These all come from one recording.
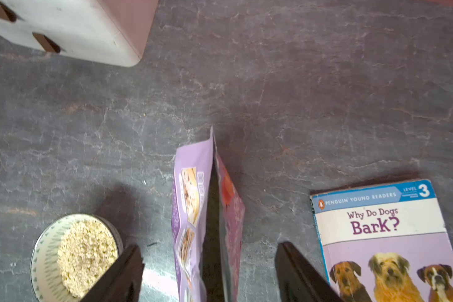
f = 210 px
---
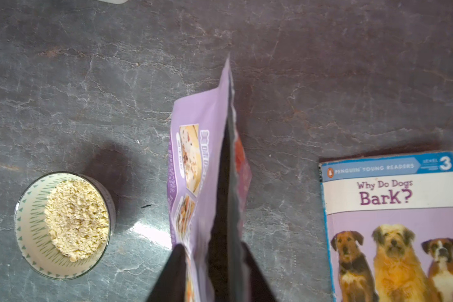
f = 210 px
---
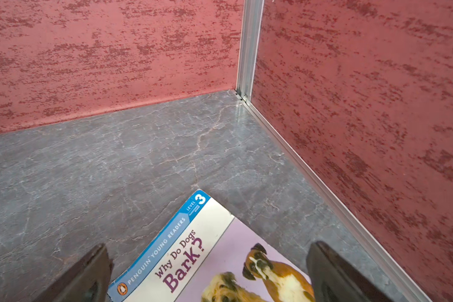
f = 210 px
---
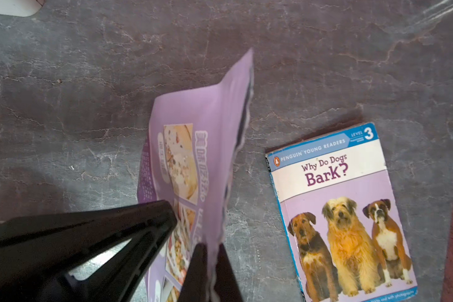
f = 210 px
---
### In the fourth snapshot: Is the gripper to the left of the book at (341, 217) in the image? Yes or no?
yes

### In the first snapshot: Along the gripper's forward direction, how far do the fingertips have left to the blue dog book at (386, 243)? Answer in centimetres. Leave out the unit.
13.0

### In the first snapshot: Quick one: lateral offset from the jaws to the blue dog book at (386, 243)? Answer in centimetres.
23.9 right

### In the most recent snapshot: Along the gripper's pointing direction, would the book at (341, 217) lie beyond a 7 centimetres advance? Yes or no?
yes

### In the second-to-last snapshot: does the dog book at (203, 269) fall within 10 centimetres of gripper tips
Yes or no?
no

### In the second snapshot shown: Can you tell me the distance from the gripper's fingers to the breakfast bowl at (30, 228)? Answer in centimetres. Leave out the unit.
27.5

